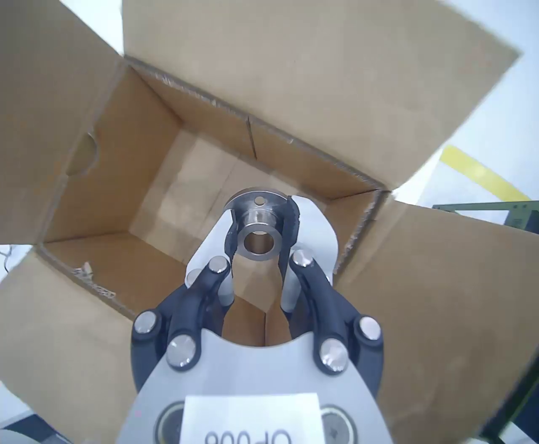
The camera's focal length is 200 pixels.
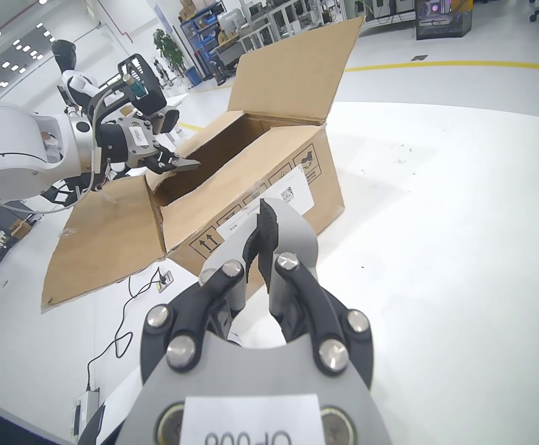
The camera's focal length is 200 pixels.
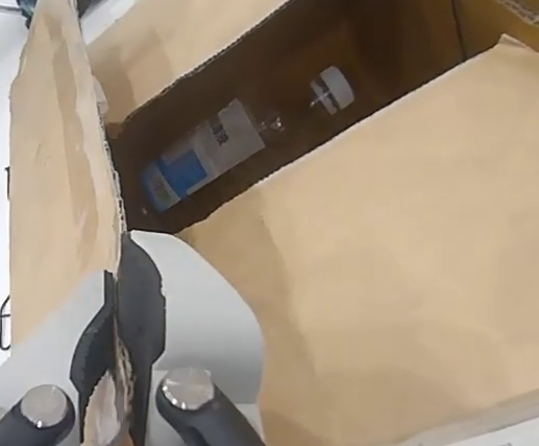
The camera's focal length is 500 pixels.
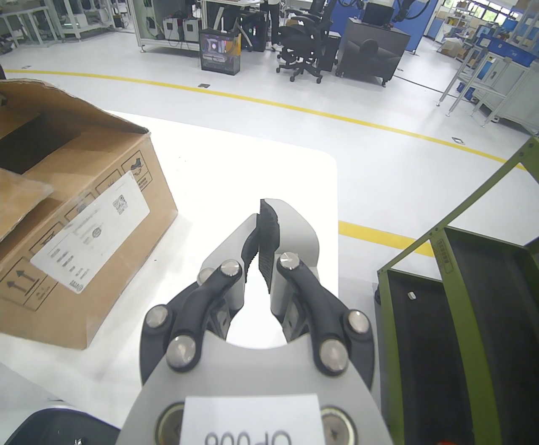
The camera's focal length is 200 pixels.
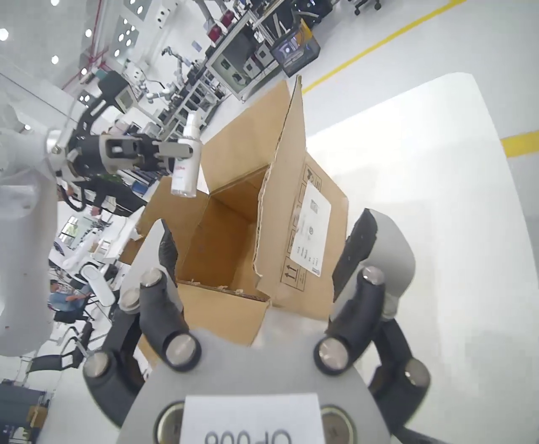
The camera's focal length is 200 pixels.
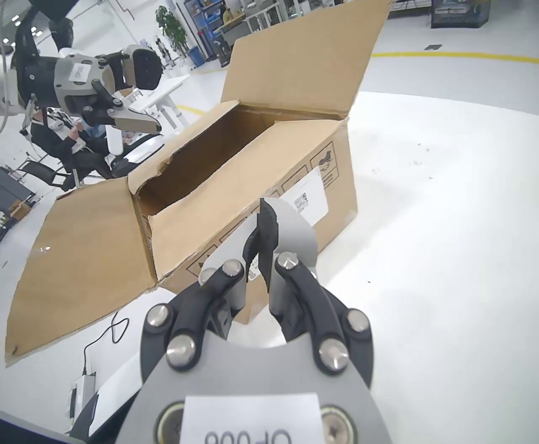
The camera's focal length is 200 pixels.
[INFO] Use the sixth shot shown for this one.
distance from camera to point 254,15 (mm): 3748
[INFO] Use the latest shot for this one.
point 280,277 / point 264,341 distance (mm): 218
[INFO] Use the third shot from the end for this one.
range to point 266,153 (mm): 519
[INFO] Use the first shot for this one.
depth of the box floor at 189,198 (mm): 351
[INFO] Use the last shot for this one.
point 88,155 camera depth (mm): 1988
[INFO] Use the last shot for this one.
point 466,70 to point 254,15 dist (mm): 4167
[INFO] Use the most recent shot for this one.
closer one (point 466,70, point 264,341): point 264,341
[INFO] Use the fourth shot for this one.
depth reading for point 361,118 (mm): 2149
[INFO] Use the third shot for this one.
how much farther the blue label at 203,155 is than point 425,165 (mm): 141
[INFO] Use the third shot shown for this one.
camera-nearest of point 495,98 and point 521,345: point 521,345
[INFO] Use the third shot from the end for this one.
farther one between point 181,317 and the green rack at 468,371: green rack at 468,371
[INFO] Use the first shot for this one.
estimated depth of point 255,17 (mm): 141
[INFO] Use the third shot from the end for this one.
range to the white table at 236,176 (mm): 457
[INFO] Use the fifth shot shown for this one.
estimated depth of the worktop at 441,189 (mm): 291
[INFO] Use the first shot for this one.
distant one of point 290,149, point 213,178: point 213,178
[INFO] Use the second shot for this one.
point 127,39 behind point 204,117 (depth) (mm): 1236
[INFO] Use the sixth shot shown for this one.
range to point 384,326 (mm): 213
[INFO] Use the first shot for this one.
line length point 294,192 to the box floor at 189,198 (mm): 182
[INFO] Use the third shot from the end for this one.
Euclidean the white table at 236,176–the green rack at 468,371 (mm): 716
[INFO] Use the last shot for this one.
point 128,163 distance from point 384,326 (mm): 2338
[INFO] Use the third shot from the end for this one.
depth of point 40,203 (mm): 180
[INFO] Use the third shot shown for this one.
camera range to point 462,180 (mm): 173
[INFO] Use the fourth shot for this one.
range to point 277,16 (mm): 3332
